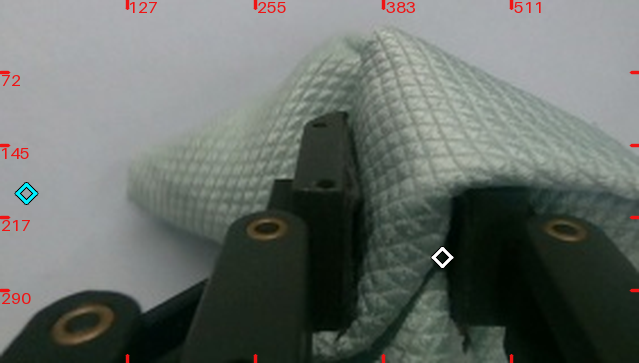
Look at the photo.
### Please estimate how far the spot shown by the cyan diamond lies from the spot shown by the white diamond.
Roughly 14.3 cm

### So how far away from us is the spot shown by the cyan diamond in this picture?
Roughly 16.8 cm

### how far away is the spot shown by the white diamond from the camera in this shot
Roughly 8.9 cm

